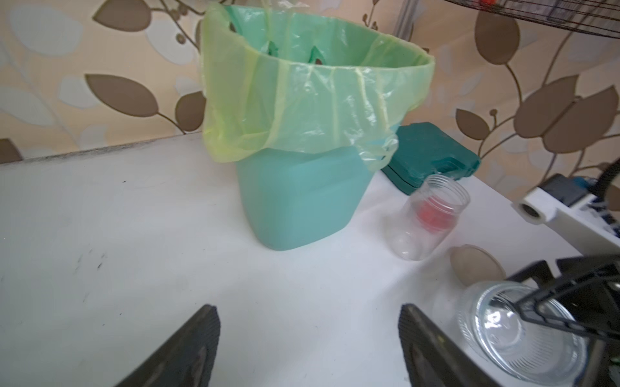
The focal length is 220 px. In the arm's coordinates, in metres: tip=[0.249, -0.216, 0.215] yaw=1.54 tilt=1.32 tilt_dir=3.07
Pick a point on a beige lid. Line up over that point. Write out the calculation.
Beige lid: pixel (476, 264)
Spot straight below the gripper: below the picture
Offset right in the picture ≈ 0.317 m
Offset up in the picture ≈ 0.162 m
Picture right, in the arm's axes = (cos(yaw), sin(yaw)) = (cos(1.54), sin(1.54)) = (0.031, 1.000)
Picture up, in the arm's axes = (-sin(yaw), cos(yaw)) = (-1.000, 0.031)
Move = offset right × picture right + offset up × picture up = 0.317 × (0.031, 1.000) + 0.162 × (-1.000, 0.031) = (-0.152, 0.322) m
New position = tip + move = (0.249, -0.216) + (-0.152, 0.322) = (0.097, 0.106) m
Distance to move = √((-0.152)² + 0.322²) = 0.356 m
Lined up already (within 0.02 m)? 0.356 ≥ 0.02, so no
